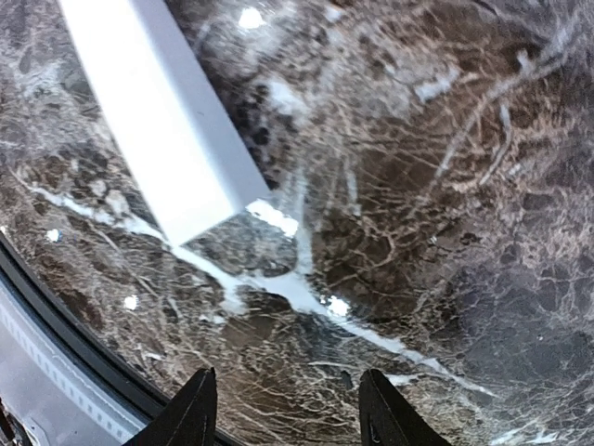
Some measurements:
from the fingertips, is the white strip at (195, 171) under 20 cm away
Return a boolean.
Answer: True
